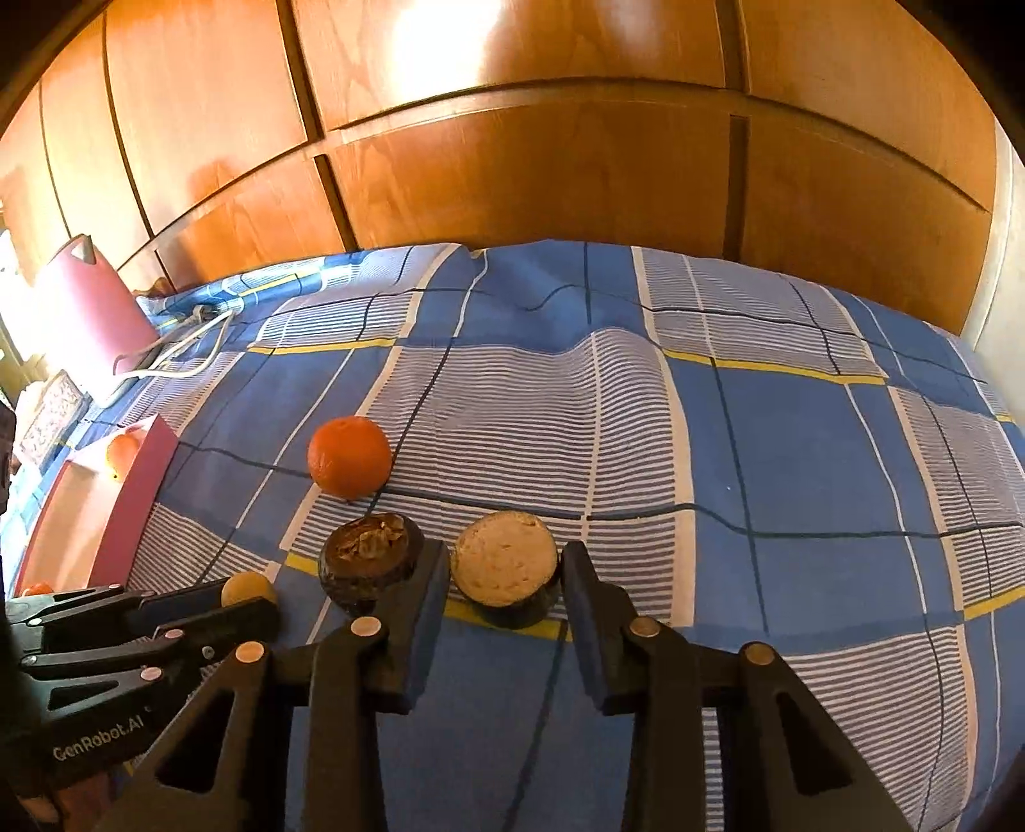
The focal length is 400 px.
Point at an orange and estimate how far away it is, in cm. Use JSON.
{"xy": [350, 452], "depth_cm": 16.1}
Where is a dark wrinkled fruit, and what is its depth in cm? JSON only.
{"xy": [371, 553], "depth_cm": 13.1}
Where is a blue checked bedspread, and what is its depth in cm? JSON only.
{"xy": [785, 460], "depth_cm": 15.1}
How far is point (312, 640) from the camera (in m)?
0.129
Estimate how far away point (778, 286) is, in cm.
23.4
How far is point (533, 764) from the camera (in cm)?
9.2
